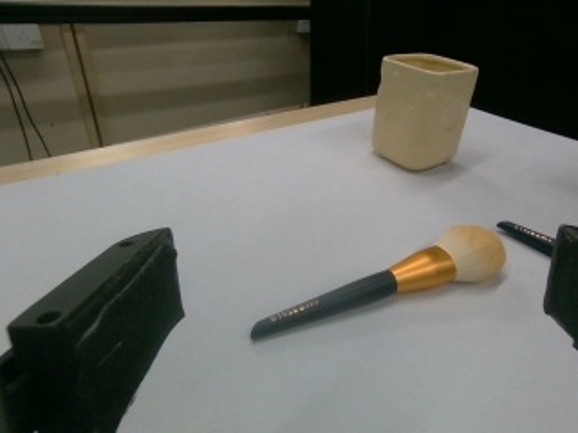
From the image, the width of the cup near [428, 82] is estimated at 9.7 cm.
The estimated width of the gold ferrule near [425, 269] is 2.4 cm.
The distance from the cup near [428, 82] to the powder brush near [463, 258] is 19.2 cm.
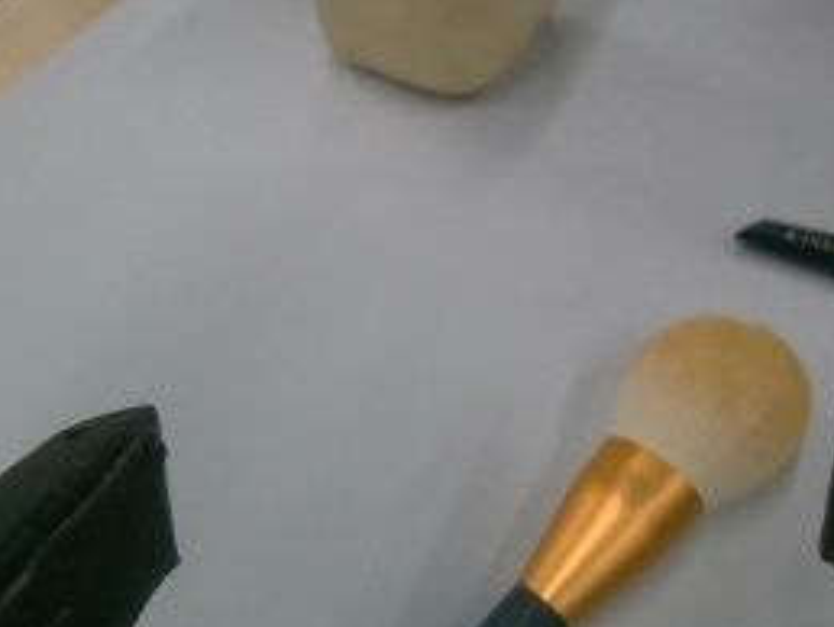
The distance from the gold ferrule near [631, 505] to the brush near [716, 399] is 3.4 cm.
